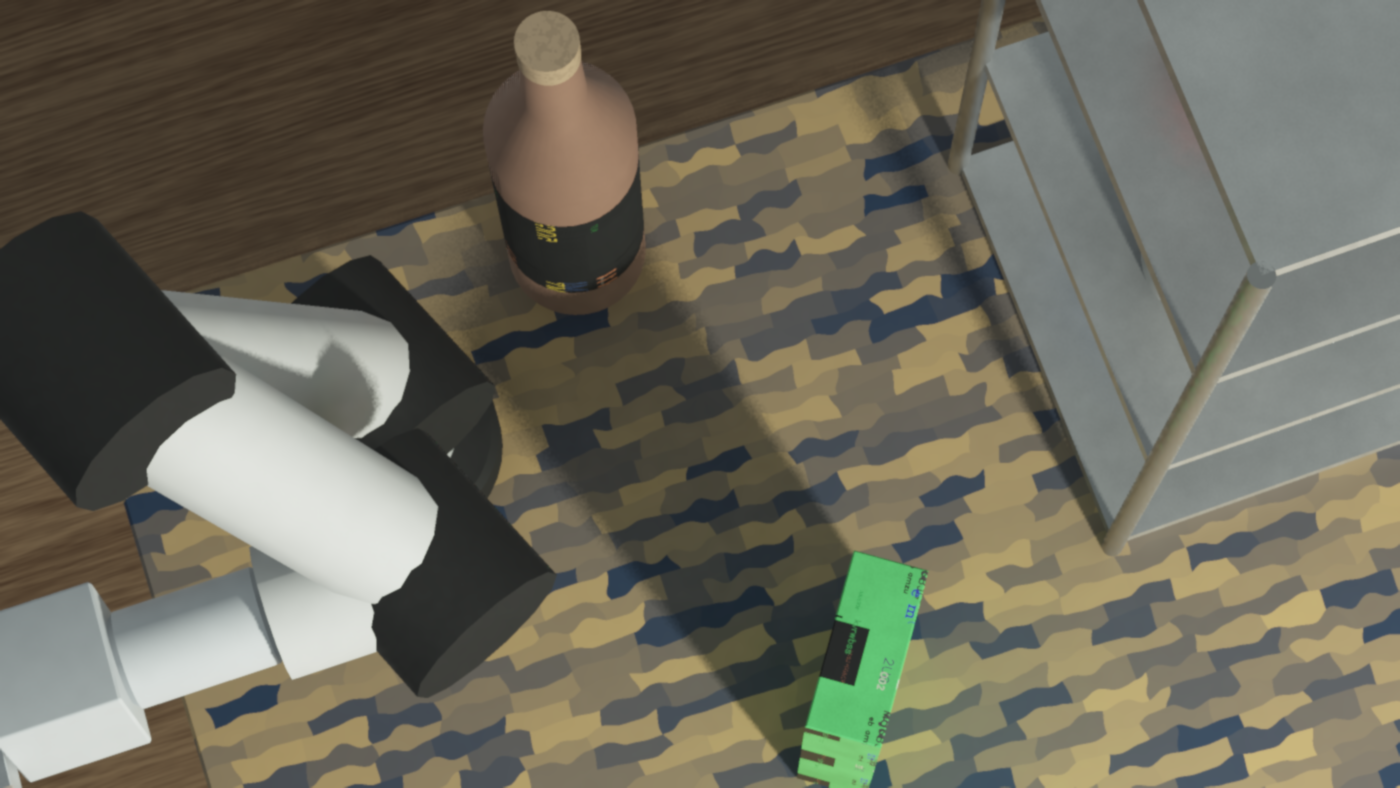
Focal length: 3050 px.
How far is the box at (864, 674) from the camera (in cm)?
146.6
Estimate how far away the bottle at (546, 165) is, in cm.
149.4
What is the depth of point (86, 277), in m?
1.20
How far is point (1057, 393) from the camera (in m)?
1.65
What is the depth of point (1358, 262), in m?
1.35
